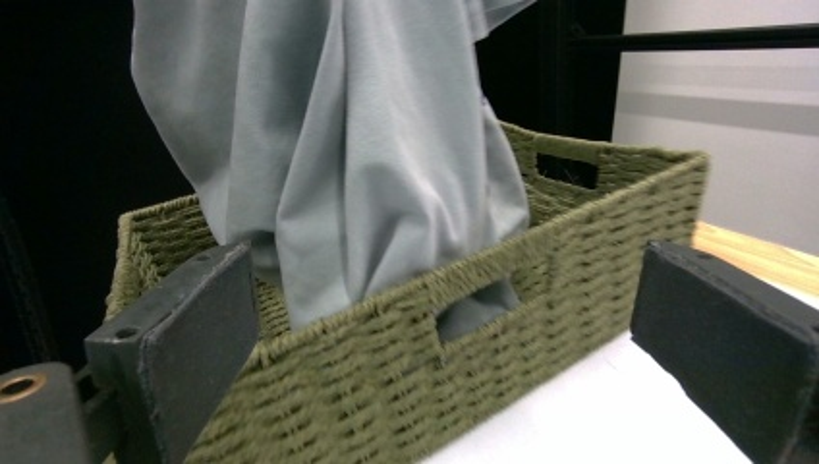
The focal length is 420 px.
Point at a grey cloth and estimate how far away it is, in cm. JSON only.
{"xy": [319, 111], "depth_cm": 18.6}
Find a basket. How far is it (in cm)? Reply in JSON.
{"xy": [356, 391], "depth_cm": 20.4}
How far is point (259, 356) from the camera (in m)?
0.17
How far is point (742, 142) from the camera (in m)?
1.21
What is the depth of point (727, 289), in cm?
7.2
